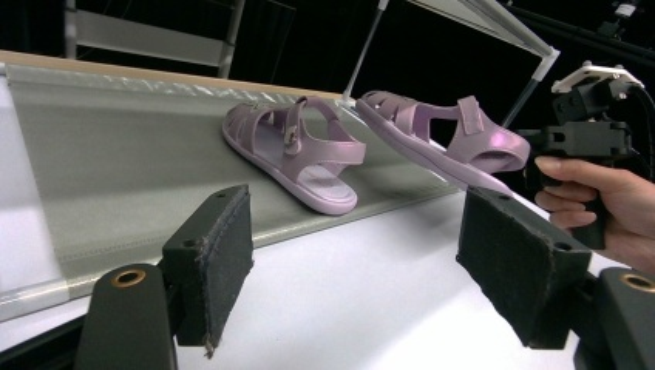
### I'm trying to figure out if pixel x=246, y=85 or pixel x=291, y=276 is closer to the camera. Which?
pixel x=291, y=276

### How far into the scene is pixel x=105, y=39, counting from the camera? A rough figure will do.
153 cm

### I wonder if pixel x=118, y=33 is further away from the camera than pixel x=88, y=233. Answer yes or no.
yes

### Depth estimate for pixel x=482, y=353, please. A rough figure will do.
23 cm

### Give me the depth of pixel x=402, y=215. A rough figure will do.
34 cm

